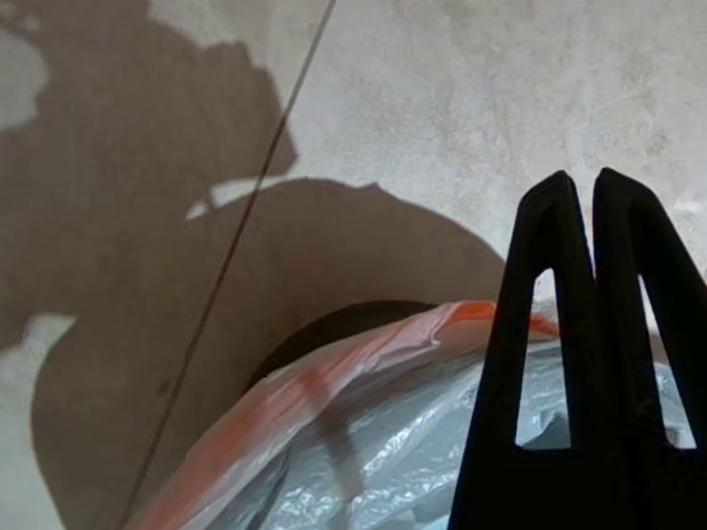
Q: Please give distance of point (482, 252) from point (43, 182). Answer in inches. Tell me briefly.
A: Taking depth into account, point (482, 252) and point (43, 182) are 10.0 inches apart.
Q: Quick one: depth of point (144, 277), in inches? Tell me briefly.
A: Point (144, 277) is at a depth of 19.7 inches.
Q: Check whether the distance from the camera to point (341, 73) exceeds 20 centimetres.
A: Yes.
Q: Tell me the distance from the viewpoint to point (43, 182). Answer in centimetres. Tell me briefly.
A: Relative to the camera, point (43, 182) sits at a depth of 49.4 centimetres.
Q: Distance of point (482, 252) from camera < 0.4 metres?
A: No.
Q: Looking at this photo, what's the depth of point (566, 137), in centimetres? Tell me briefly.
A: Point (566, 137) sits 51.4 centimetres from the camera.
